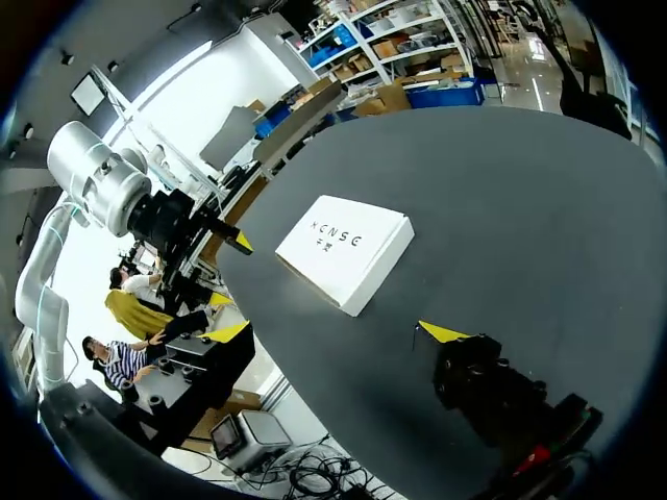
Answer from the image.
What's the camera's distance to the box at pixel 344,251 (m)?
0.284 metres.
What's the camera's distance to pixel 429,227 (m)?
0.278 metres.
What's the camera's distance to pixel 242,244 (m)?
0.324 metres.
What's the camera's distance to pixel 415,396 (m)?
0.171 metres.
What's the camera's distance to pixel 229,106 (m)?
2.618 metres.
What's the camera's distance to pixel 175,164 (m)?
1.473 metres.
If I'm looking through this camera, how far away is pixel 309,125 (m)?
2.010 metres.
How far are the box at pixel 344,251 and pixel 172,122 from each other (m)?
3.673 metres.
